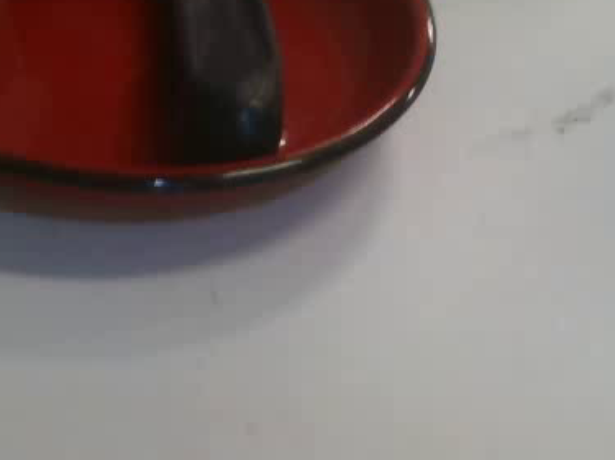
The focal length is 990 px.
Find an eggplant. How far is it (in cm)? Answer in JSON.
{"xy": [230, 64], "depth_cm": 34.3}
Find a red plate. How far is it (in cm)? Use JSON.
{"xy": [33, 79], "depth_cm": 37.2}
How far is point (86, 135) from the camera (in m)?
0.357
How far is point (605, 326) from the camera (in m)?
0.340
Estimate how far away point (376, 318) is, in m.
0.324
